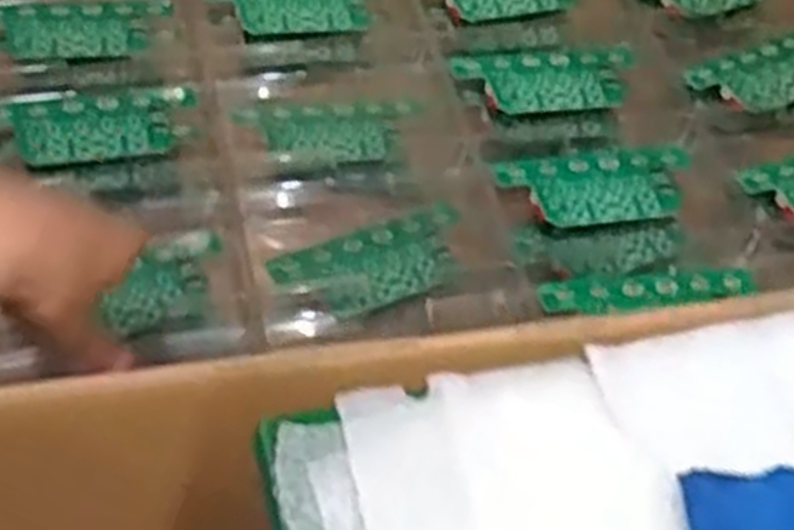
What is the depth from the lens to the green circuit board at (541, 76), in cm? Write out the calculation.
Opposite edges: (451, 72), (631, 61)
Actual span across the line of sight ≈ 12.6 cm
Span in the image = sqrt((631 - 451)^2 + (72 - 61)^2) = 180 px
Focal length ≈ 1130 px
Distance from the camera = focal length * actual span / span in the image = 1130 * 12.6 / 180 = 79.1 cm
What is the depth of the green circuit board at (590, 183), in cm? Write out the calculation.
Opposite edges: (495, 182), (689, 160)
Actual span across the line of sight ≈ 12.5 cm
Span in the image = sqrt((689 - 495)^2 + (182 - 160)^2) = 195 px
Distance from the camera = focal length * actual span / span in the image = 1130 * 12.5 / 195 = 72.4 cm
